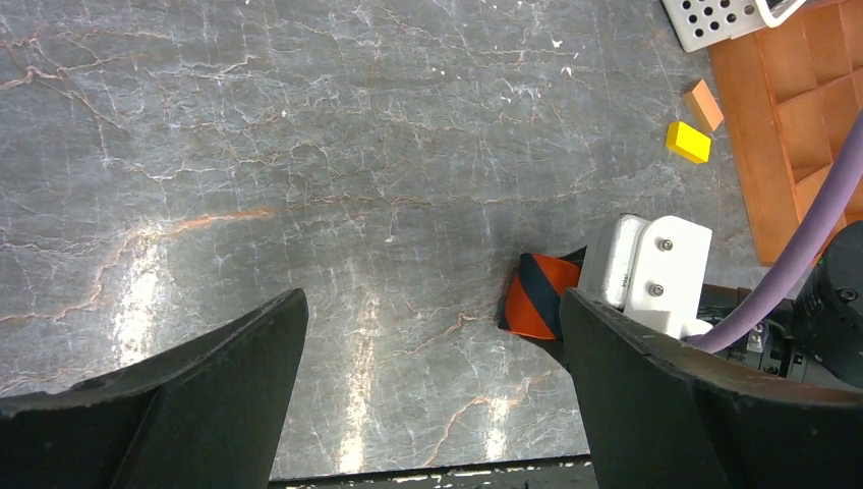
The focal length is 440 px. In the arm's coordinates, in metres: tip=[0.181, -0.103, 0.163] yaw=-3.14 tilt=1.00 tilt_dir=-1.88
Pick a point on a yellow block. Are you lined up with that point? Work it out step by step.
Yellow block: at (687, 142)
Where the gripper would land, going straight down: (333, 284)
Offset right in the image: about 0.341 m
Offset up in the image: about 0.132 m
Image right, in the arm's axes = (cos(yaw), sin(yaw)) = (cos(-3.14), sin(-3.14)) = (-1.000, -0.002)
Image up, in the arm's axes = (-sin(yaw), cos(yaw)) = (0.002, -1.000)
Move = offset right * image right + offset up * image up = 0.341 * (-1.000, -0.002) + 0.132 * (0.002, -1.000) = (-0.341, -0.133) m
Target = tip + move = (0.181, -0.103) + (-0.341, -0.133) = (-0.160, -0.236) m
Distance to move = sqrt((-0.341)^2 + (-0.133)^2) = 0.366 m
Lined up (within 0.02 m)? 0.366 >= 0.02, so no
